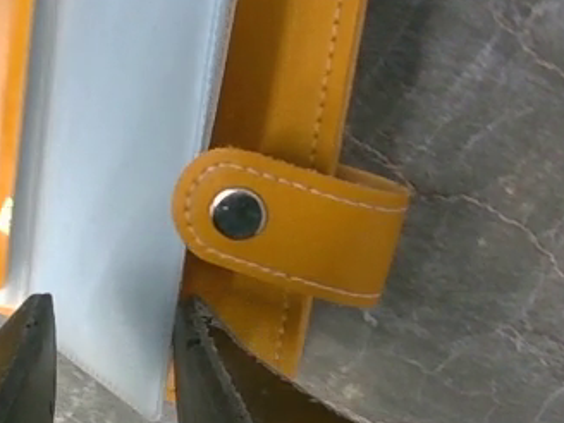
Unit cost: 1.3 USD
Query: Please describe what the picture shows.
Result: A close-up view shows a stitched orange-tan leather-like item with a snap-fastener strap and a pale, translucent sheet, resting on a dark grey veined surface, with dark gripper fingers at the lower edge.
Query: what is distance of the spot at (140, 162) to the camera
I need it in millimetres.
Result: 151 millimetres
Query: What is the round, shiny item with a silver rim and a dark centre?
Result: A metal snap button
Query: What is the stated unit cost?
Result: 1.3 USD
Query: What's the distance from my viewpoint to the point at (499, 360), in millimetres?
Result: 174 millimetres
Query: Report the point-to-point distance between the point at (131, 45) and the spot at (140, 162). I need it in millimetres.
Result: 24 millimetres
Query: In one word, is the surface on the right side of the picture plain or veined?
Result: Veined
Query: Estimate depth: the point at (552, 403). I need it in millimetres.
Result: 174 millimetres
